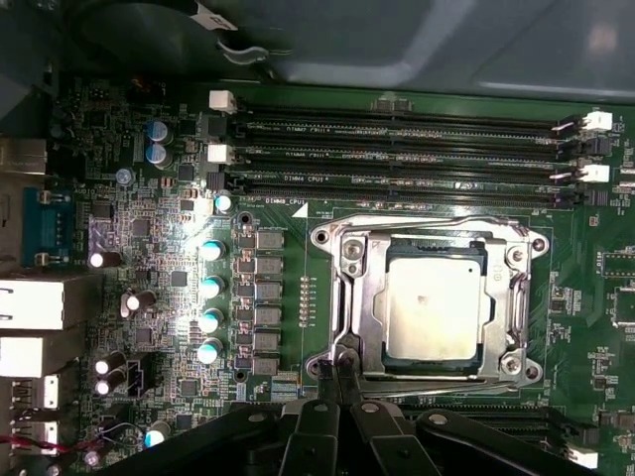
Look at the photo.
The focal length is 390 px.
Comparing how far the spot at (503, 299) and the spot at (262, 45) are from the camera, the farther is the spot at (503, 299).
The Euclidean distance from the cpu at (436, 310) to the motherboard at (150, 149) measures thirteen centimetres.
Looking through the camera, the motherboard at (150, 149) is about sixteen centimetres away.
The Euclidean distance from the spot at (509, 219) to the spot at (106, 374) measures eighteen centimetres.
